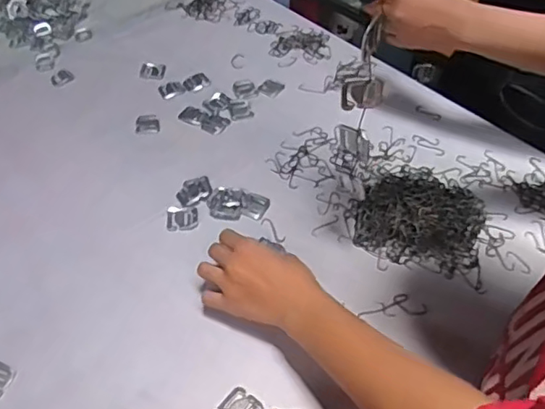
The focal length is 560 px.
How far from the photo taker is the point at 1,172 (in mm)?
674

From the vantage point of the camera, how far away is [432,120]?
2.496 feet

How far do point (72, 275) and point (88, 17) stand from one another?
1.668ft

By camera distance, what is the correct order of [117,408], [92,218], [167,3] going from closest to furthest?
[117,408]
[92,218]
[167,3]

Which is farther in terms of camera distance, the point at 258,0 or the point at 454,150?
the point at 258,0

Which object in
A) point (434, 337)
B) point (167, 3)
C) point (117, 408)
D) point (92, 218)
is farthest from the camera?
point (167, 3)

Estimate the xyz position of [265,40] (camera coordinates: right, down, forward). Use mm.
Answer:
(-10, -256, 875)

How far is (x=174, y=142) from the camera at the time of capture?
72.3 cm

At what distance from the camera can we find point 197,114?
2.460 feet

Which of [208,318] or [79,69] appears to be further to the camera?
[79,69]

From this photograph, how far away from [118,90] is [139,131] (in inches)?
3.69

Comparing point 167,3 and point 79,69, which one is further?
point 167,3

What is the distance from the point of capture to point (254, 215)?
0.64 m

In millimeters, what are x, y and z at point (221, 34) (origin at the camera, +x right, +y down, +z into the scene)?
(-81, -270, 887)

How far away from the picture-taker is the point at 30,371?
0.51 meters

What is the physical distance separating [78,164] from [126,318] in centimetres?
22.7

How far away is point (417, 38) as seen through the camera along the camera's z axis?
25.80 inches

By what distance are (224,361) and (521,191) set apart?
405 millimetres

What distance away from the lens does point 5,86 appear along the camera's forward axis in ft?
2.60

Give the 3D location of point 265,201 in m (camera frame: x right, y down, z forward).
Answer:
(-0.009, -0.003, 0.654)

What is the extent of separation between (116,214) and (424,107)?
1.429 feet

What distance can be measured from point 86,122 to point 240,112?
204 millimetres

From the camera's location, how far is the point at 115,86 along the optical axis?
0.79 metres
